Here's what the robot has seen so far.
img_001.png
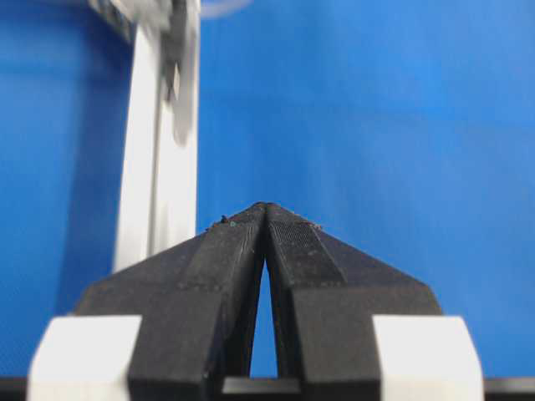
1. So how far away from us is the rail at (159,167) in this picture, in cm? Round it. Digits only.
21
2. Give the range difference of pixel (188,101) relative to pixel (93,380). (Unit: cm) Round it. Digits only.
18
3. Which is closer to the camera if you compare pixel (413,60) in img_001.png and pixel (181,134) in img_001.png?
pixel (181,134) in img_001.png
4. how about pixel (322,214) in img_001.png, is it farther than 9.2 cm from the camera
yep
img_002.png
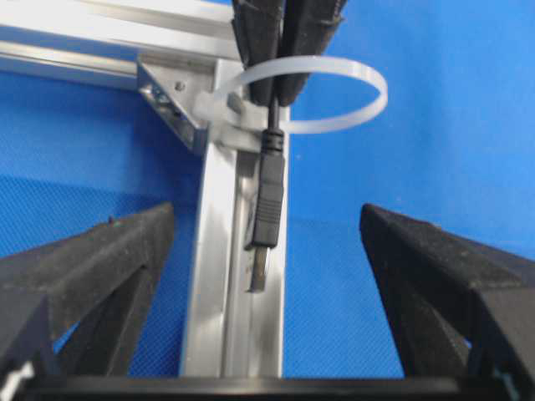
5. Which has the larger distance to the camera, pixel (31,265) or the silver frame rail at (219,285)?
silver frame rail at (219,285)
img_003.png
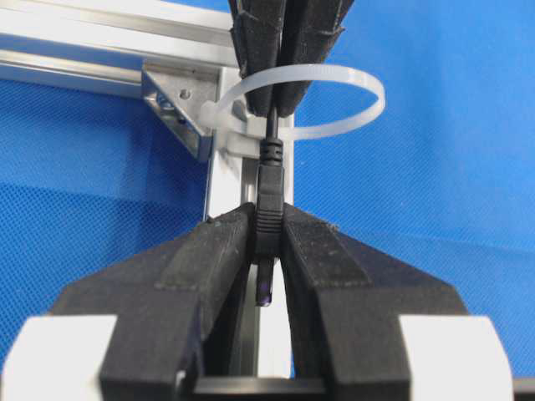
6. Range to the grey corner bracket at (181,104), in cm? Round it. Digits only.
20
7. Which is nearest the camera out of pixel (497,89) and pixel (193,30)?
pixel (193,30)
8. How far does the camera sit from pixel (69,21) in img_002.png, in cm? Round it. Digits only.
20
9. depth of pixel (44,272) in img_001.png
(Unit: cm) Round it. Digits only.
20
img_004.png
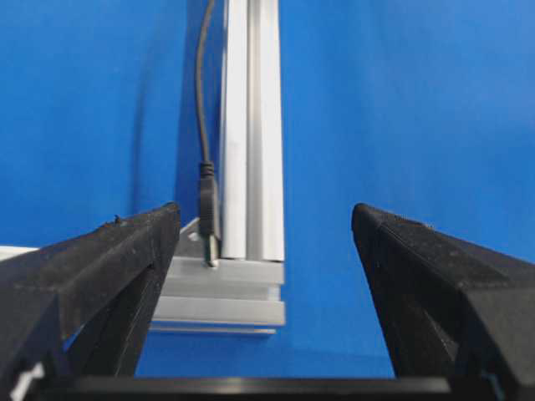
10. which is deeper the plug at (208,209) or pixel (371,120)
pixel (371,120)
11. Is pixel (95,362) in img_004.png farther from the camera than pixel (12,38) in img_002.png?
nope
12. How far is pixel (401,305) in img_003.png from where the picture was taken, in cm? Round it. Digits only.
7
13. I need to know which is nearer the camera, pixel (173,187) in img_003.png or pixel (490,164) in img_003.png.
pixel (173,187) in img_003.png
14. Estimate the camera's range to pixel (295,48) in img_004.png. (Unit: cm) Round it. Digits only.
32
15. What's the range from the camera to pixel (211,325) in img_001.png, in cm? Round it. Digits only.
7
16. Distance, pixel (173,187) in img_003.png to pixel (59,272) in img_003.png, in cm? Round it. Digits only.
5
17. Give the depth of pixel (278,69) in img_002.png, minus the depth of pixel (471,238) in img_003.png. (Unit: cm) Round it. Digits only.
-8
